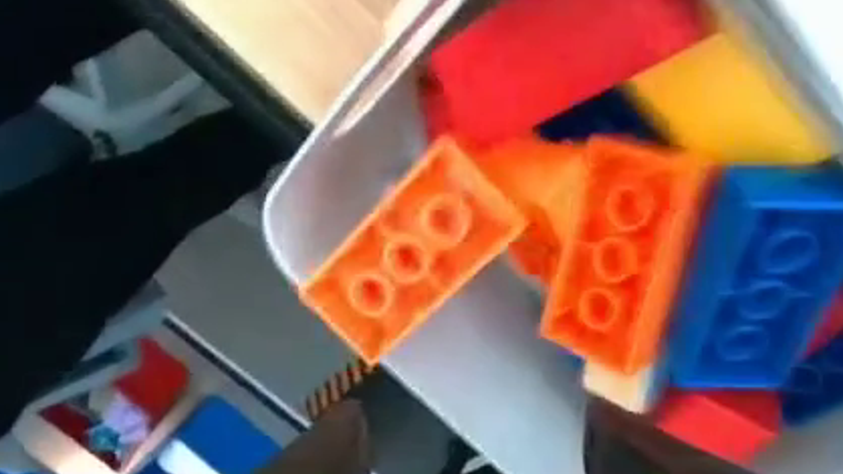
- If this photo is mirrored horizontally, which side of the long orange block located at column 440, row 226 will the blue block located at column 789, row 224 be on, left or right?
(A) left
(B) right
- A
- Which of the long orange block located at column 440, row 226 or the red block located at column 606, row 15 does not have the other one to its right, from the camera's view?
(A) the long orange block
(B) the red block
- B
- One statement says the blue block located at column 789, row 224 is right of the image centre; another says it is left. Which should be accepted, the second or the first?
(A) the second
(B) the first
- B
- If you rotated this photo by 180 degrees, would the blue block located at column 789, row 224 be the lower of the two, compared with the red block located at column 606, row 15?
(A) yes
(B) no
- B
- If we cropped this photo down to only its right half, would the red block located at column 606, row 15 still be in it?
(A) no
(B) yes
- B
